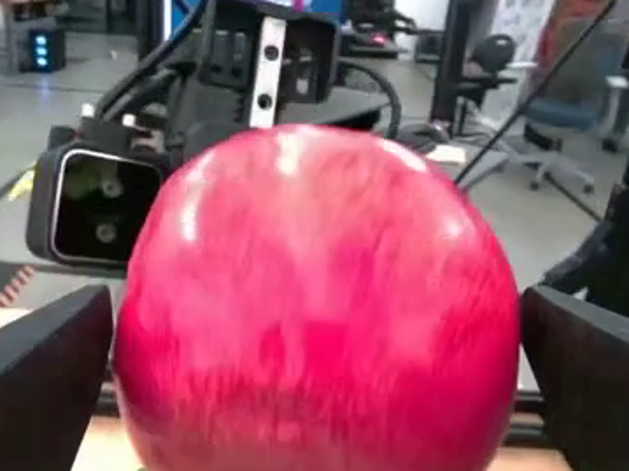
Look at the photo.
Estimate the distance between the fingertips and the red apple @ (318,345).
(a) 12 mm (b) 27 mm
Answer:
(b) 27 mm
